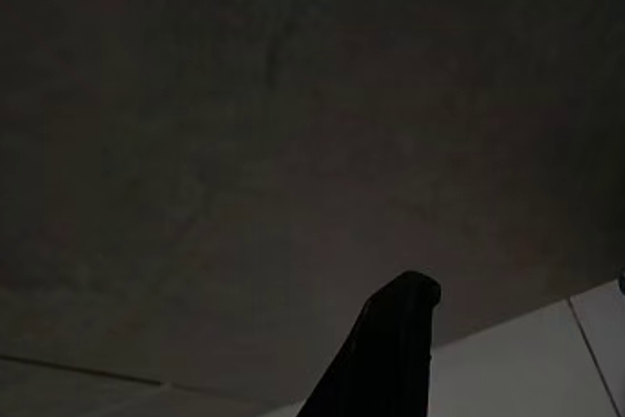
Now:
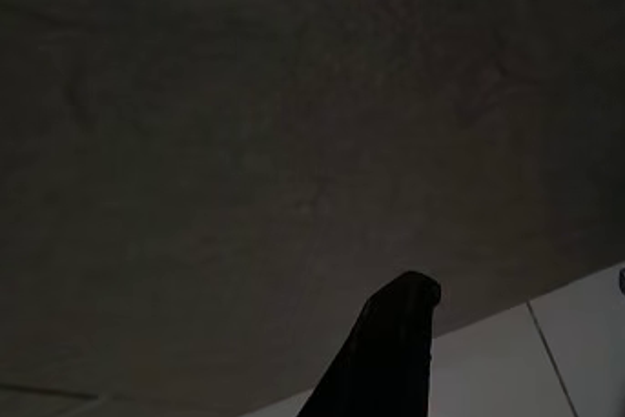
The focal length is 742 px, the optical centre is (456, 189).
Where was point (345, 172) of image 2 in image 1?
[468, 156]
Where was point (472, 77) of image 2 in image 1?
[615, 62]
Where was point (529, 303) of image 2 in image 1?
[569, 300]
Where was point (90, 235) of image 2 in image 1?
[217, 214]
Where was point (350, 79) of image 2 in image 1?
[509, 58]
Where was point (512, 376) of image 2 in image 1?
[551, 372]
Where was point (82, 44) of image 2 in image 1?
[285, 8]
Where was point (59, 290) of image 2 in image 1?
[167, 271]
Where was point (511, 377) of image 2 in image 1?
[549, 374]
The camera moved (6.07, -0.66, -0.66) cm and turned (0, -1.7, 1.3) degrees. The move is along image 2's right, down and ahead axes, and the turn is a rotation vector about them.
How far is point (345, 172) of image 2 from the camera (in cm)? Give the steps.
Same point in image 1: (468, 156)
Lens distortion: small
Corrected for the turn = (468, 156) rotated by (0, 1.7, -1.3) degrees = (489, 155)
Disparity in x = 489 - 345 = 144 px
Pixels from centre = 489 - 456 = 33 px
Depth = (focal length × move right - pixels from centre × move ahead) / disparity = (742 × 6.07 - 33 × (-0.66)) / 144 = (4503.94 - (-21.78)) / 144 = 4525.72 / 144 = 31.4 cm
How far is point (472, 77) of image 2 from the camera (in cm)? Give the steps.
Same point in image 1: (615, 62)
Lens distortion: small
Corrected for the turn = (615, 62) rotated by (0, 1.7, -1.3) degrees = (635, 57)
Disparity in x = 635 - 472 = 163 px
Pixels from centre = 635 - 456 = 179 px
Depth = (focal length × move right - pixels from centre × move ahead) / disparity = (742 × 6.07 - 179 × (-0.66)) / 163 = (4503.94 - (-118.14)) / 163 = 4622.08 / 163 = 28.4 cm
